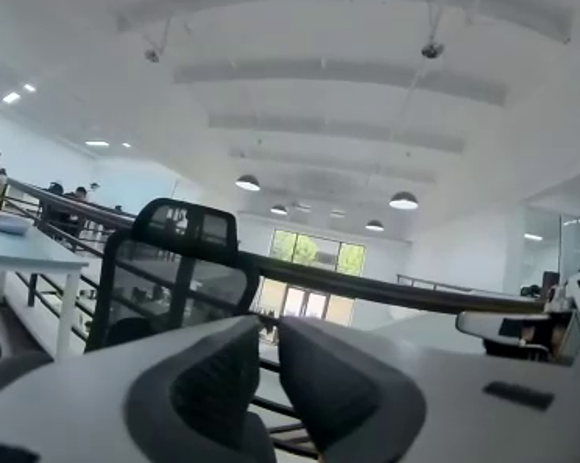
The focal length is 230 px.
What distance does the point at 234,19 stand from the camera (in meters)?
2.217

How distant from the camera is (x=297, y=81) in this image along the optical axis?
3.273 m

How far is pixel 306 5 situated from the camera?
1951 mm

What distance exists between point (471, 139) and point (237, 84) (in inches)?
173.34

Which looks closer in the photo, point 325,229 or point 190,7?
point 190,7

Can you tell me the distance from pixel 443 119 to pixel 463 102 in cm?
51.3

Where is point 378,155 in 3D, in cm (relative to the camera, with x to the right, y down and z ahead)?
(189.9, -158.9, 471.5)

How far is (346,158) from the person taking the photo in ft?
16.691

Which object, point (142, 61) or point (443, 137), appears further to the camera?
point (443, 137)

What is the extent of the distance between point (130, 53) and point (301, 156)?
404.5 cm

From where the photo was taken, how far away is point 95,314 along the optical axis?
1.862ft

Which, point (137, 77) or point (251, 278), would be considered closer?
point (251, 278)

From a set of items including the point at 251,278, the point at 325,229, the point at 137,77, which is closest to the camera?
the point at 251,278

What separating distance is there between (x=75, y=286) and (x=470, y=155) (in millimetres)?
5626

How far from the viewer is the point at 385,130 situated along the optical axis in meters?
4.126

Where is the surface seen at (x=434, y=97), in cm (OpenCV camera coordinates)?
(223.3, -195.1, 294.6)

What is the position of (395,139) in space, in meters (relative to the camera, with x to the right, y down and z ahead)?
(2.049, -1.716, 4.132)

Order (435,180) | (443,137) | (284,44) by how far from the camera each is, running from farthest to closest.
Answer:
(435,180)
(443,137)
(284,44)

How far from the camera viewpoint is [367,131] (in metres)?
4.176

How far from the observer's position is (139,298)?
2.076 ft

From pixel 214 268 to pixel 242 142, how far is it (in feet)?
16.375

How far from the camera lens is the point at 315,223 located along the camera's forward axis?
672.6 cm

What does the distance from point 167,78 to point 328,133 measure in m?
3.218
